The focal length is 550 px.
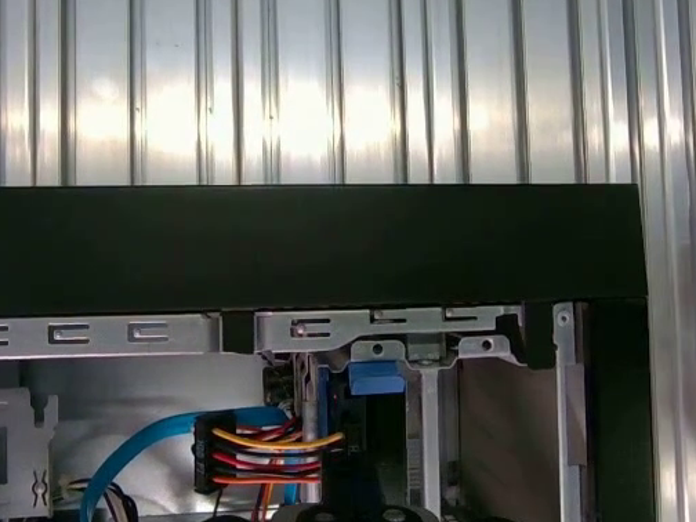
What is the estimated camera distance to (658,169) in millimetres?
369

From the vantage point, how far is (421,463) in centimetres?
18.1

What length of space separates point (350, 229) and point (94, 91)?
0.780 ft

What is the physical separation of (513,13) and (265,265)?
0.961 feet

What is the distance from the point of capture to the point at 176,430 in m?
0.204

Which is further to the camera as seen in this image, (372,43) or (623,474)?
(372,43)

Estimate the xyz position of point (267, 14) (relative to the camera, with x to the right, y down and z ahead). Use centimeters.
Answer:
(-5.0, -15.3, 33.2)

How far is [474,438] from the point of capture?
309mm

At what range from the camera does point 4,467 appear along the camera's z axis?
0.247m

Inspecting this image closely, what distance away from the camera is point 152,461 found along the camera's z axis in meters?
0.316

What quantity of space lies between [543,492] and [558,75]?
0.890 ft

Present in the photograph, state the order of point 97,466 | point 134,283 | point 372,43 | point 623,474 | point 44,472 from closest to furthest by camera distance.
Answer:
point 134,283 → point 623,474 → point 44,472 → point 97,466 → point 372,43

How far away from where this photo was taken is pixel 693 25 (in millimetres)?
375

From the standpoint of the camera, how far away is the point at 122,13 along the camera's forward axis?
318 millimetres

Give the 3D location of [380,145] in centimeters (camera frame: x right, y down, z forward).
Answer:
(2.0, -7.2, 34.3)

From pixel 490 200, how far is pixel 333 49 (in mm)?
214

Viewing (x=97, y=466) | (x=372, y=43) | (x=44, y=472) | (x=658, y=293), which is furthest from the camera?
(x=658, y=293)

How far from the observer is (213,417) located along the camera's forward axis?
17.7cm

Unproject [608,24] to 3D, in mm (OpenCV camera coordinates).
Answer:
(174, -158, 367)

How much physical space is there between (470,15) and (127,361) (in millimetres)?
303

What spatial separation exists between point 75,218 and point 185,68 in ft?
0.681

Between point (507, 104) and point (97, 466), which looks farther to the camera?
point (507, 104)

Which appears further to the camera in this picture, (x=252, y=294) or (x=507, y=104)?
(x=507, y=104)
